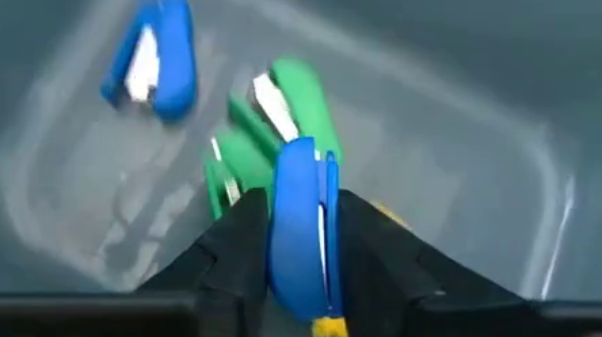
Teleop here, how wide is the blue stapler at pixel (152, 71) so I can set the jaws?
a: 1.3 centimetres
b: 4.8 centimetres
c: 2.5 centimetres
d: 0.7 centimetres

c: 2.5 centimetres

Quick one: depth of the blue stapler at pixel (152, 71)?
a: 13.2 centimetres
b: 27.6 centimetres

a: 13.2 centimetres

